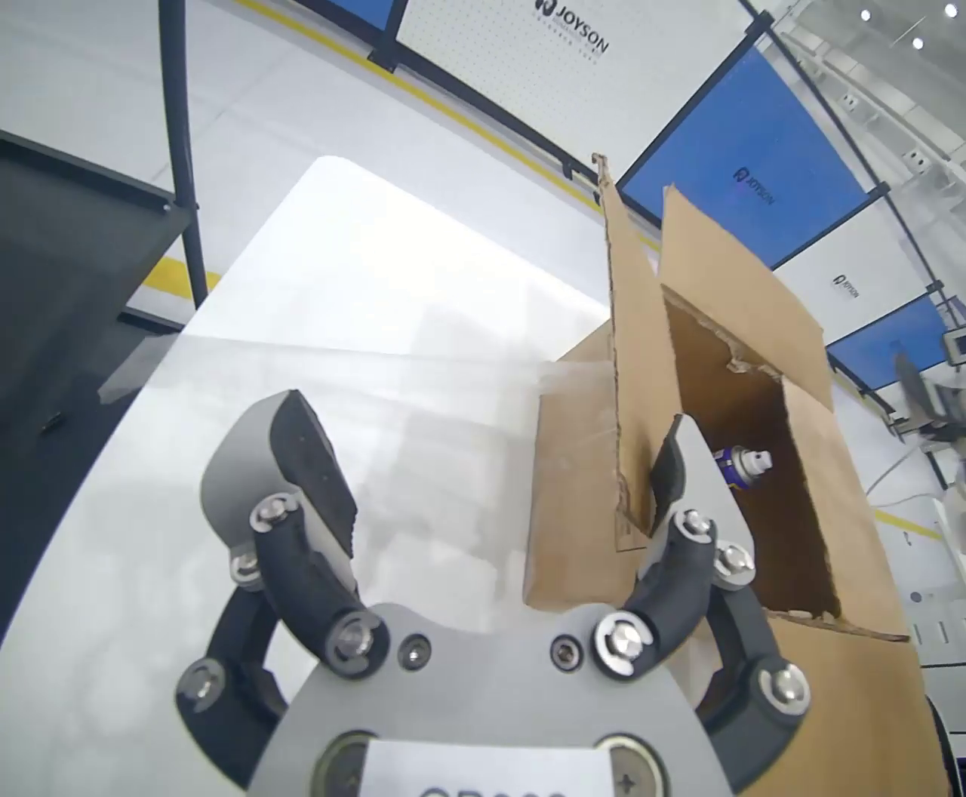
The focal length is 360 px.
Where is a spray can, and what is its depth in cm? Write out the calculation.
Location: (735, 465)
Opposite edges: (736, 446), (754, 480)
Span in the image = sqrt((754 - 736)^2 + (480 - 446)^2) = 38 px
Real span: about 3.6 cm
Distance from the camera = focal length * real span / span in the image = 360 * 3.6 / 38 = 34.1 cm
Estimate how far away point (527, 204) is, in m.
1.869
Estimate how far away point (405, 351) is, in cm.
33.8
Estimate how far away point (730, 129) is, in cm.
197.1
